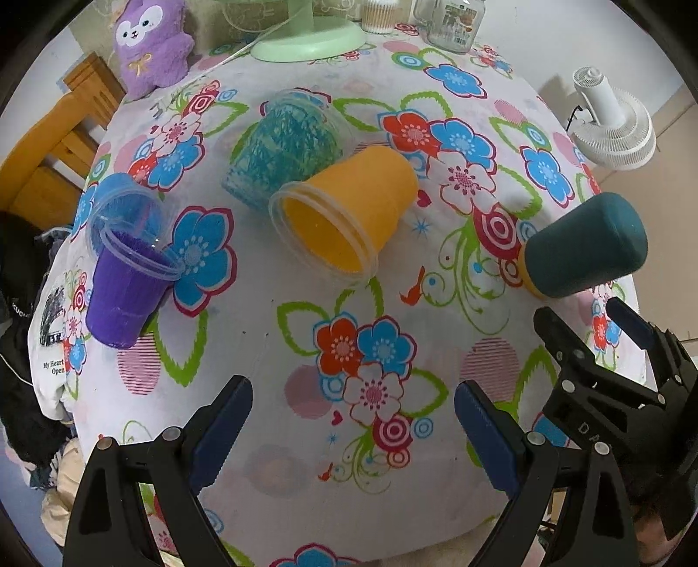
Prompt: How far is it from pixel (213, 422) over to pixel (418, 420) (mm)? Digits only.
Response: 143

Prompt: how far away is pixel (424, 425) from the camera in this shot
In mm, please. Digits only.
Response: 175

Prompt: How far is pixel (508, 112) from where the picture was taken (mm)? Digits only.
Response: 236

